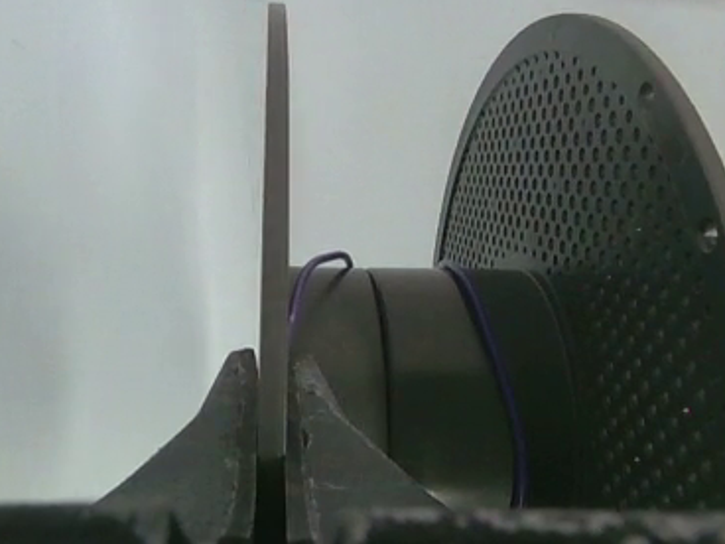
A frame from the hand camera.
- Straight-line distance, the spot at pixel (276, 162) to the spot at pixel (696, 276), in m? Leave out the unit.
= 0.066
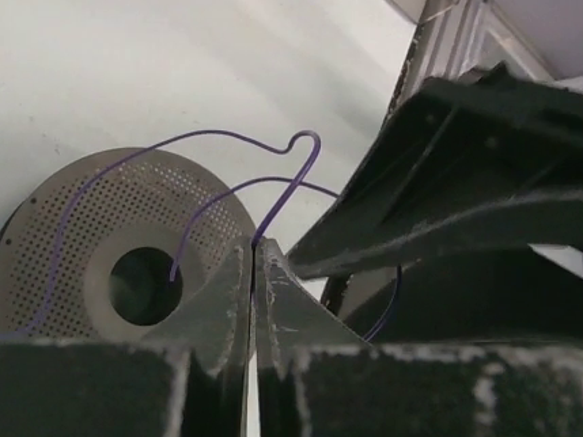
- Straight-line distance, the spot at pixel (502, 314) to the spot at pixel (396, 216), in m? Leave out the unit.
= 0.054
